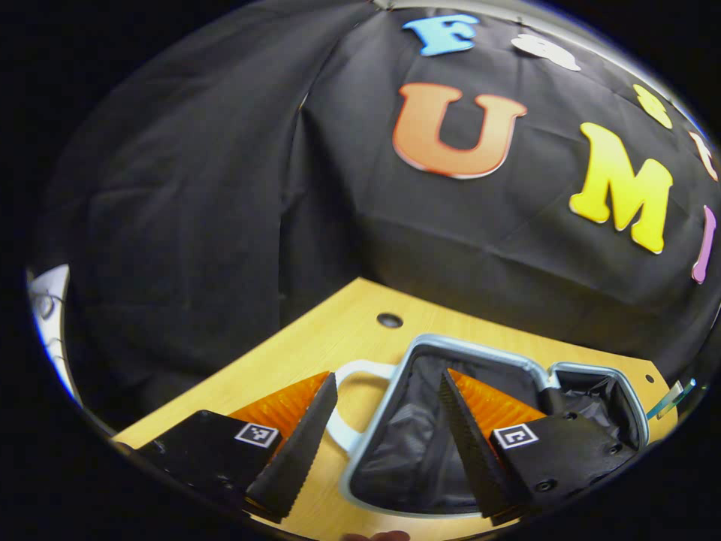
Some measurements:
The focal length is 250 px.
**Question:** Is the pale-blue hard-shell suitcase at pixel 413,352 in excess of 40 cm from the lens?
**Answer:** no

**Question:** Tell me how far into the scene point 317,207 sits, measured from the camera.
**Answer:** 55.9 cm

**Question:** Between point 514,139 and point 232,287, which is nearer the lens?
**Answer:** point 514,139

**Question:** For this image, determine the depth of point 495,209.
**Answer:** 41.5 cm

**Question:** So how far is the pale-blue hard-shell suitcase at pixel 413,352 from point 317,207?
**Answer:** 43.8 cm

